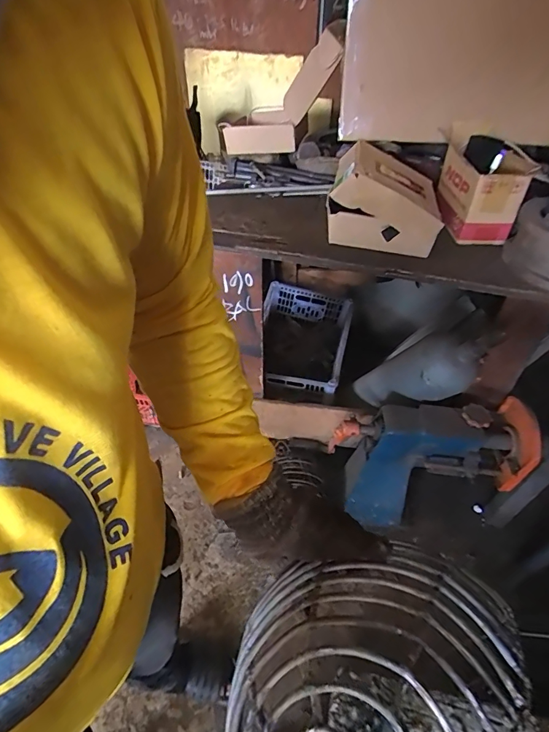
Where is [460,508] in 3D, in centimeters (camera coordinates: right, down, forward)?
(62.4, 47.8, 138.2)

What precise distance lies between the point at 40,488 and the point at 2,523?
0.065 feet

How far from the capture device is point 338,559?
0.34 meters

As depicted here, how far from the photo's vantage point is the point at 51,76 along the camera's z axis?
0.503 ft

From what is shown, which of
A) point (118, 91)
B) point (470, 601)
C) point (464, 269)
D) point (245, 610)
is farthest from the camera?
point (245, 610)

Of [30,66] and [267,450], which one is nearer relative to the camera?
[30,66]

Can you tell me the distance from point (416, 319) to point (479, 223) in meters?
0.63

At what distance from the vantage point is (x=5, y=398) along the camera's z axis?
0.17 m

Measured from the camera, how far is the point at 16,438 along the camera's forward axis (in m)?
0.18

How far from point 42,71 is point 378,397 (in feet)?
3.67

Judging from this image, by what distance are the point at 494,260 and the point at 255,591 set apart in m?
1.01

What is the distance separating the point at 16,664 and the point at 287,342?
4.810ft

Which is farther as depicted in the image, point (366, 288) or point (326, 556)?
point (366, 288)

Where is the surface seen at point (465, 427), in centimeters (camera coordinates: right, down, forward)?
(45.7, 14.6, 98.9)

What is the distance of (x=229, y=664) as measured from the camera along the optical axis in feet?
3.20

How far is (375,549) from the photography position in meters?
0.34

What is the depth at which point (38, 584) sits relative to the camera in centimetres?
19.8

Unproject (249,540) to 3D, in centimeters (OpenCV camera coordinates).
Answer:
(-2.3, 15.8, 37.4)

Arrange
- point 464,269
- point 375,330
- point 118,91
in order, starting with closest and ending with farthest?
point 118,91, point 464,269, point 375,330

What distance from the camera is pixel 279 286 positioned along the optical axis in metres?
1.55

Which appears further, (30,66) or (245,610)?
(245,610)

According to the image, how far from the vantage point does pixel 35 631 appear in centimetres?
19.9

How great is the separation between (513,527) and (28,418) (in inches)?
56.88
